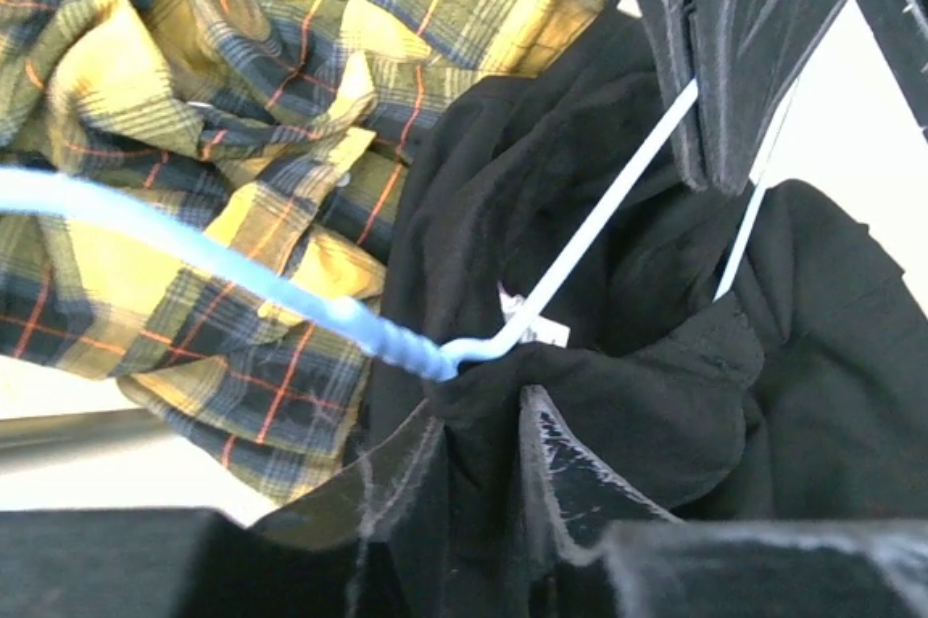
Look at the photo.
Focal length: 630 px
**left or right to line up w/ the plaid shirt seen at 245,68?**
left

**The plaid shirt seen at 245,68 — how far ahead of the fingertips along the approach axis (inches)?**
9.4

